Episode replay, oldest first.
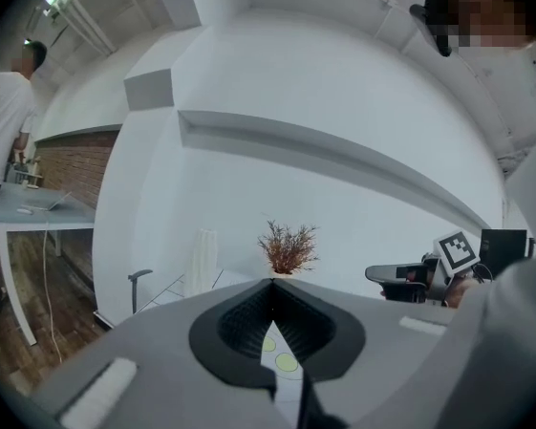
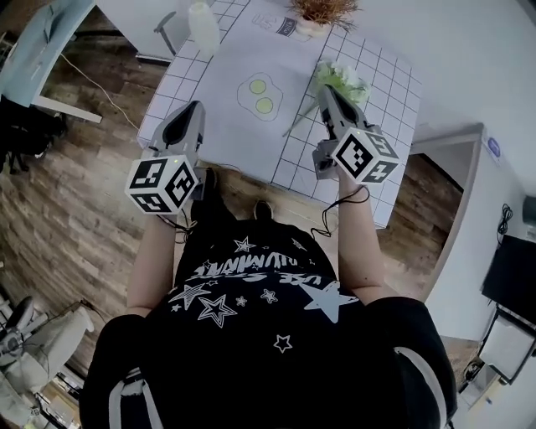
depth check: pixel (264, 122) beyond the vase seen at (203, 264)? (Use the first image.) yes
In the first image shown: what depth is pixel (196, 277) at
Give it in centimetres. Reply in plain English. The estimated depth of pixel (196, 277) from the camera is 30.1 cm.
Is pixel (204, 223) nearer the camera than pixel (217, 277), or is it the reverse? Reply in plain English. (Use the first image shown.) When pixel (204, 223) and pixel (217, 277) are compared by distance to the camera, the closer is pixel (217, 277).
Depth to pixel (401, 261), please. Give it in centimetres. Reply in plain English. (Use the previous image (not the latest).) The camera sees pixel (401, 261) at a depth of 74.3 cm.
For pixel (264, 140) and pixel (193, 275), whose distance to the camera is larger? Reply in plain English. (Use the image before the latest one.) Out of pixel (264, 140) and pixel (193, 275), the one further from the camera is pixel (264, 140).
